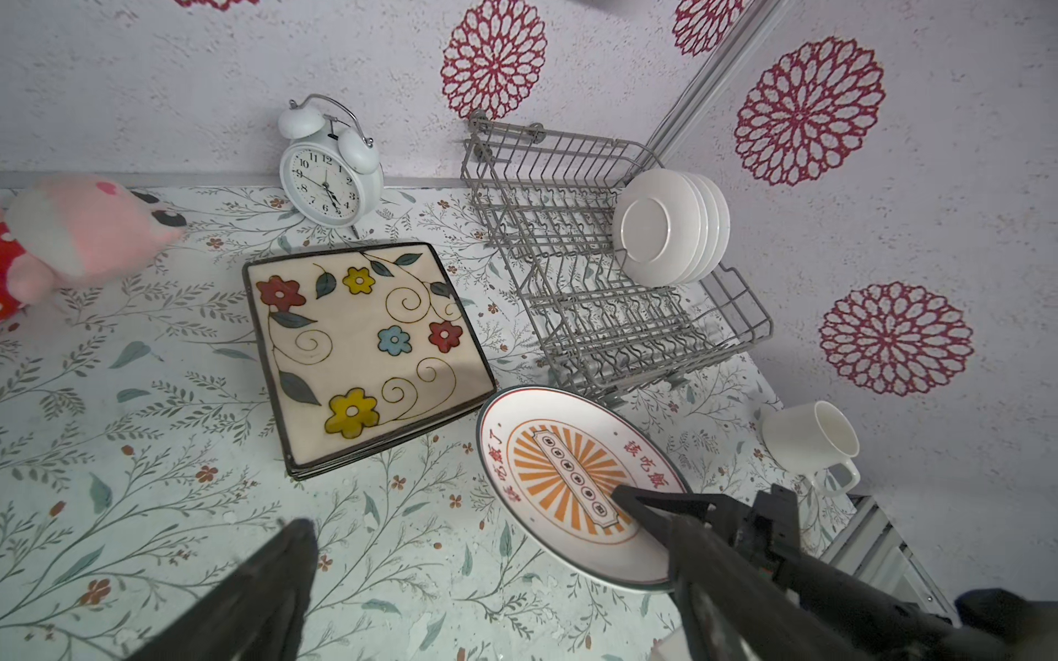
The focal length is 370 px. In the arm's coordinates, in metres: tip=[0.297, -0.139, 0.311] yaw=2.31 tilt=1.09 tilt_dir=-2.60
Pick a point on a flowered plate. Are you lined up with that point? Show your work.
Flowered plate: at (372, 359)
Where the gripper would land if it went straight down: (376, 578)
Error right in the image: about -0.037 m
Error up in the image: about 0.181 m
Image right, in the arm's axes = (cos(yaw), sin(yaw)) = (cos(2.31), sin(2.31)) = (-0.674, 0.739)
Image up, in the arm's axes = (-sin(yaw), cos(yaw)) = (-0.739, -0.674)
Move = error right * image right + error up * image up = -0.037 * (-0.674, 0.739) + 0.181 * (-0.739, -0.674) = (-0.109, -0.149) m
Goal = tip + move = (0.297, -0.139) + (-0.109, -0.149) = (0.188, -0.288) m
Distance to move = sqrt((-0.109)^2 + (-0.149)^2) = 0.185 m
Lined up (within 0.02 m)? 0.185 >= 0.02, so no
